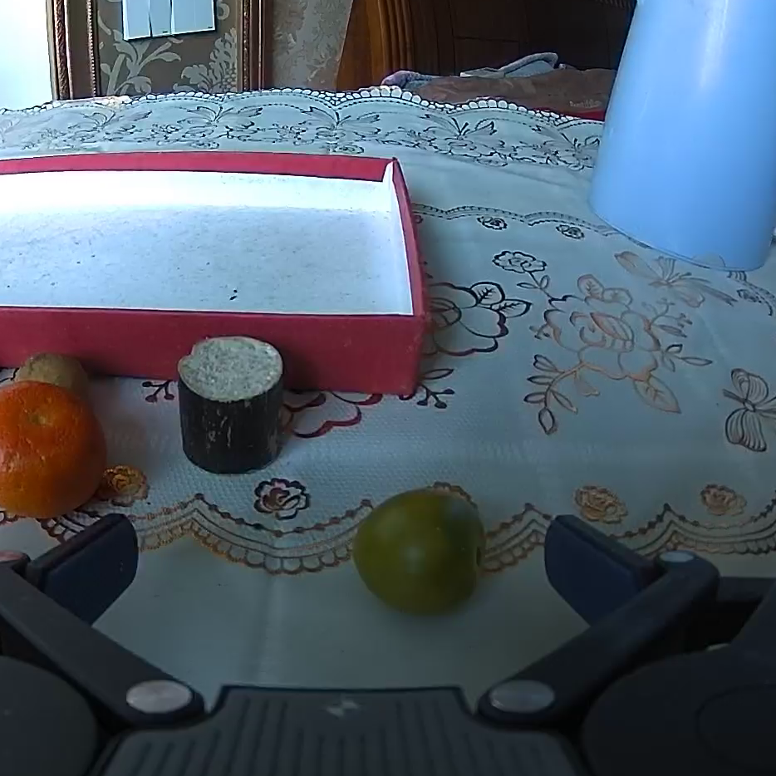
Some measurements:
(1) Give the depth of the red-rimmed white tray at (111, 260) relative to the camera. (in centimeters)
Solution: about 30.9 centimeters
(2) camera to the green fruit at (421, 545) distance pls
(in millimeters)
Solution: about 144 millimeters
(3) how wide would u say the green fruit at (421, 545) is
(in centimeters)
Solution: about 3.2 centimeters
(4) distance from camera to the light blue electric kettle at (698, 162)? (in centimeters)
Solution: about 33.9 centimeters
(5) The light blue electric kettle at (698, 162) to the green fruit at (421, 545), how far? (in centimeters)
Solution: about 33.8 centimeters
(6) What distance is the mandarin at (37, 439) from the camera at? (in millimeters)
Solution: about 163 millimeters
